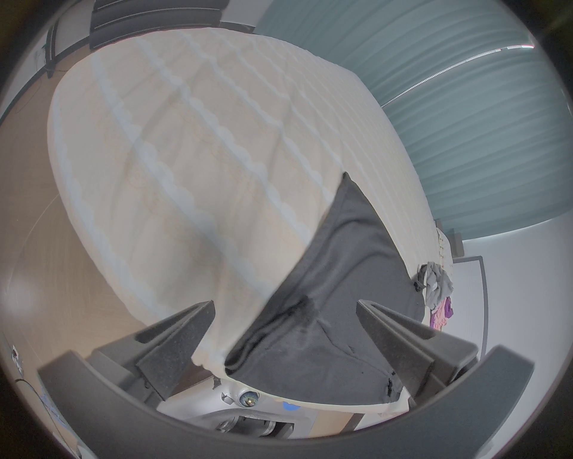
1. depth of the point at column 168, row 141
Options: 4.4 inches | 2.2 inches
4.4 inches
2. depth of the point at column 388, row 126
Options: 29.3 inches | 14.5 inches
29.3 inches
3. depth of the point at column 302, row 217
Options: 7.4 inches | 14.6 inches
7.4 inches
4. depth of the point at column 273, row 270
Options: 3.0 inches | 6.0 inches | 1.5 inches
6.0 inches
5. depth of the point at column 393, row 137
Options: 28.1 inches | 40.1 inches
28.1 inches
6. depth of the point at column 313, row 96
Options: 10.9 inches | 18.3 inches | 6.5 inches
10.9 inches
